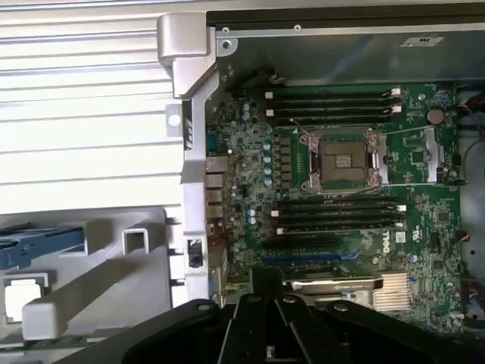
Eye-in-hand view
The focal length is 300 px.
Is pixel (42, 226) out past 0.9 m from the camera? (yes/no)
No.
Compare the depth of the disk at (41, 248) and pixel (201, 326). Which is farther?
disk at (41, 248)
